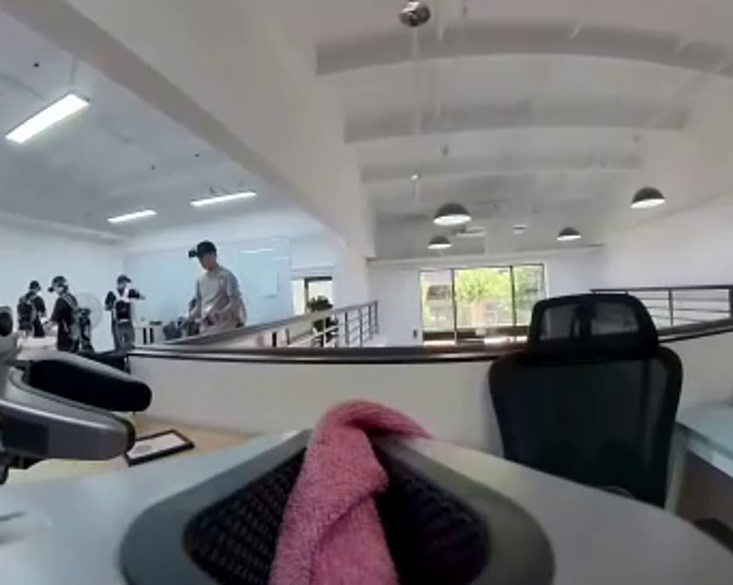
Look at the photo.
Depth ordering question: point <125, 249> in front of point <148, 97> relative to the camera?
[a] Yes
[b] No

b

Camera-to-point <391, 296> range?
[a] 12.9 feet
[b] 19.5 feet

b

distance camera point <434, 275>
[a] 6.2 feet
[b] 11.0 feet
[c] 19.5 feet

c

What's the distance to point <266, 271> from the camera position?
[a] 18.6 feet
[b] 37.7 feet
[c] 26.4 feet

a

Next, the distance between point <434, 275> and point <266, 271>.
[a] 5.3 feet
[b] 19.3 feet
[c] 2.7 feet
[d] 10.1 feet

d

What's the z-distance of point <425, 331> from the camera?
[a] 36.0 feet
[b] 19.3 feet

b

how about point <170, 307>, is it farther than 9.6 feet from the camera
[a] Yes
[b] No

a

